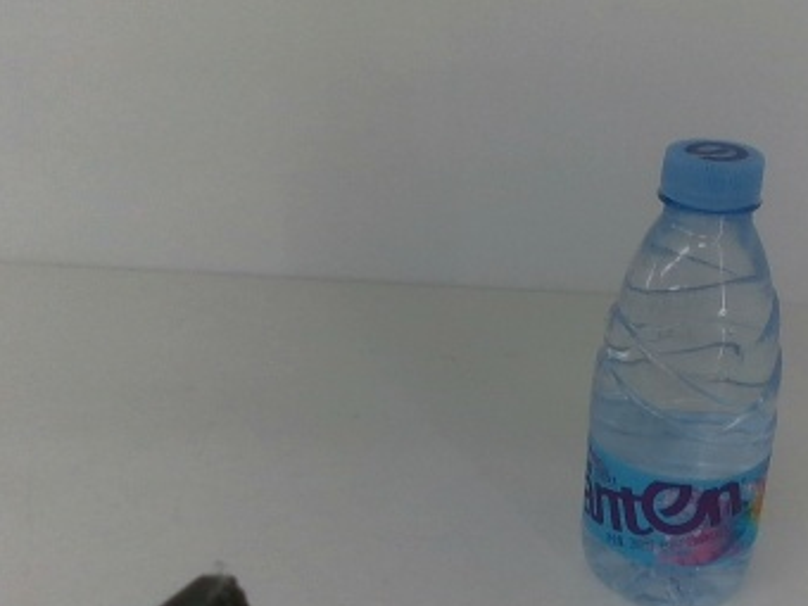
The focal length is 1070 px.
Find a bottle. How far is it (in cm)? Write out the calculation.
Location: (687, 360)
Edge pixels: (597, 365), (779, 383)
Apparent span = √((779 - 597)² + (383 - 365)²) = 183 px
Real span ≈ 6.2 cm
Depth = focal length · real span / apparent span = 1070 · 6.2 / 183 = 36.3 cm
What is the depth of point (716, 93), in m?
0.590
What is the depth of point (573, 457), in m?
0.494
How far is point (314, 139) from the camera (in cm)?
61.0
